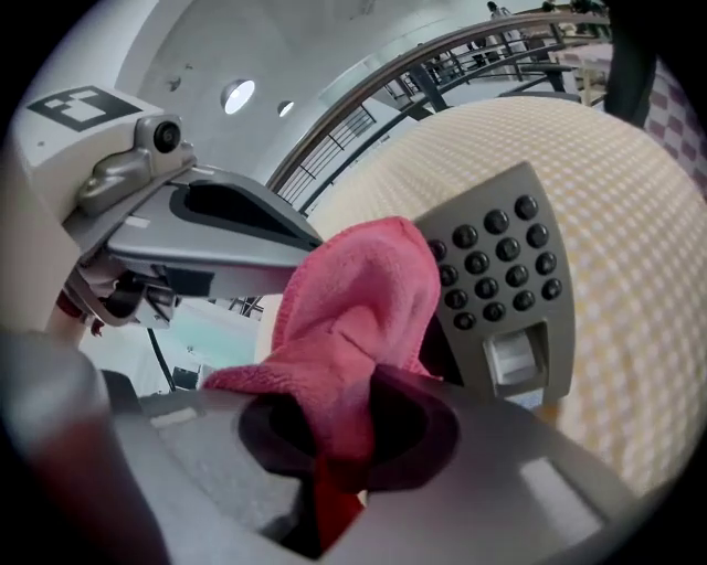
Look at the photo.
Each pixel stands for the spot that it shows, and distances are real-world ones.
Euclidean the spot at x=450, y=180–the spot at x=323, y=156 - 731 centimeters
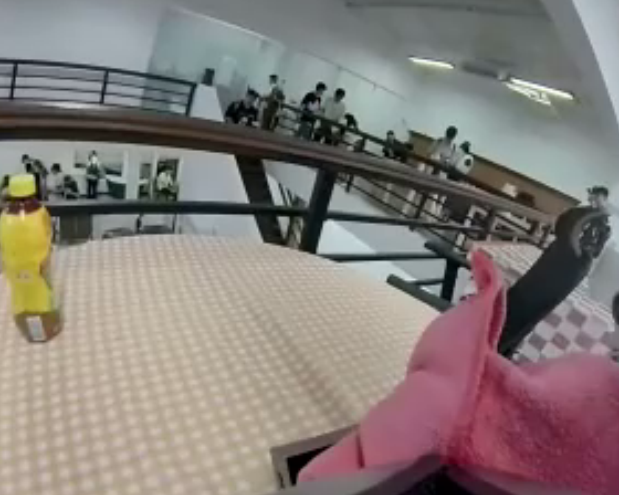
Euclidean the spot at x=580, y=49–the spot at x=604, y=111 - 135 centimeters
